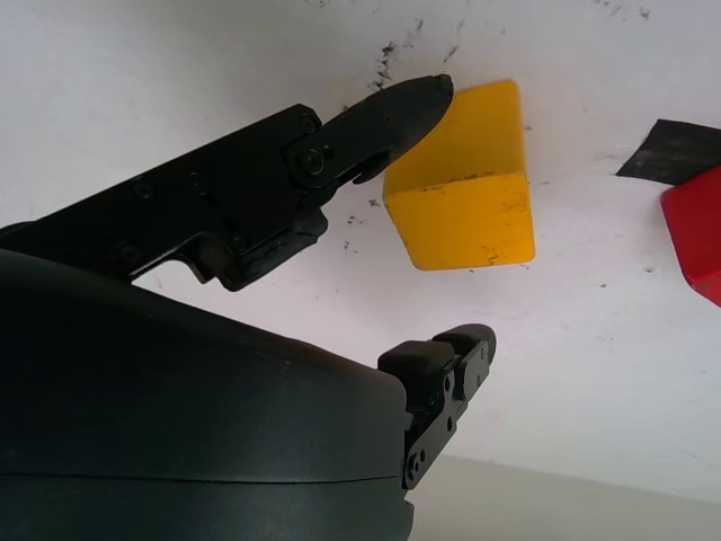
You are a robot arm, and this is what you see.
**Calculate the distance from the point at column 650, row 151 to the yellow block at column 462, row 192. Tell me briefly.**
Estimated: 9.2 cm.

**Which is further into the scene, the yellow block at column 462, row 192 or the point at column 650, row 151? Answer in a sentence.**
I'd go with the point at column 650, row 151.

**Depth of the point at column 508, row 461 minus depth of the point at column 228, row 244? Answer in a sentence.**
The gap is 56.4 cm.

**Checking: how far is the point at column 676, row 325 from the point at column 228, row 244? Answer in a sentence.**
It comes to 29.4 cm.

